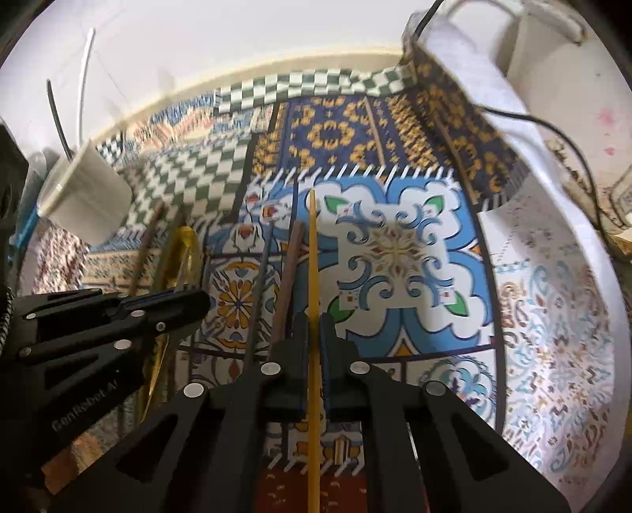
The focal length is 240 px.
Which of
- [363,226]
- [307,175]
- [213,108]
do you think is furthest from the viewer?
[213,108]

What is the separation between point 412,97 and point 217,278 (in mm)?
256

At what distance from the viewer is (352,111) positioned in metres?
0.21

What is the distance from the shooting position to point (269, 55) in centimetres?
21.0

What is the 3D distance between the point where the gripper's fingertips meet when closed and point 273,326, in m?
0.02

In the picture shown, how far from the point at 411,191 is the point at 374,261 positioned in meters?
0.06

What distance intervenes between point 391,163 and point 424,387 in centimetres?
16.4

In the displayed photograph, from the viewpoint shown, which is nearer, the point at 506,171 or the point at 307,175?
the point at 506,171

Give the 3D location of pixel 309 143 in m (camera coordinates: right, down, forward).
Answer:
(0.001, -0.102, 0.194)

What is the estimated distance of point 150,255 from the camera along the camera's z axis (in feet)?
0.57

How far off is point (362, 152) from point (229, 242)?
12.5 cm

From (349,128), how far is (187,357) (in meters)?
0.23

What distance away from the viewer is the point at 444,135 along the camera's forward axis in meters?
0.18

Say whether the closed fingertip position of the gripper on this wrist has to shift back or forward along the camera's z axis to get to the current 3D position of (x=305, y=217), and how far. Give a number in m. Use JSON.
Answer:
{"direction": "forward", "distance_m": 0.034}

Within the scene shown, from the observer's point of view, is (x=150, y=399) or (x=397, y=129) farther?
(x=397, y=129)

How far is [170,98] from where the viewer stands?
9.21 inches

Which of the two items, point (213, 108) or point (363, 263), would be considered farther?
point (213, 108)

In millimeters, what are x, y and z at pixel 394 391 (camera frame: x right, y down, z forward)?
(26, 40, 63)

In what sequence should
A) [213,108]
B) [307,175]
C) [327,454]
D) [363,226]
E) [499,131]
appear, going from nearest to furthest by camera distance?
[499,131] → [327,454] → [363,226] → [307,175] → [213,108]

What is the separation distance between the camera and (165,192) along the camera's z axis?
19.9 cm

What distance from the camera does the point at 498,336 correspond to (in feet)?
0.37

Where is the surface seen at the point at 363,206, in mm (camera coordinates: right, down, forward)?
(37, -37, 161)

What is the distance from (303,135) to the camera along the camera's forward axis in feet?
0.65

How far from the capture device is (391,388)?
0.07 m

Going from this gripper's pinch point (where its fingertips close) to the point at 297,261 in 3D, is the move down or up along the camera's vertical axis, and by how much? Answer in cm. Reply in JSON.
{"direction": "up", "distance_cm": 3.6}

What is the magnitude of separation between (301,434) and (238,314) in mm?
82

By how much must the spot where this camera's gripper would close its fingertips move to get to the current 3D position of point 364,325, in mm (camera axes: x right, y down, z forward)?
(30, 0, 2)
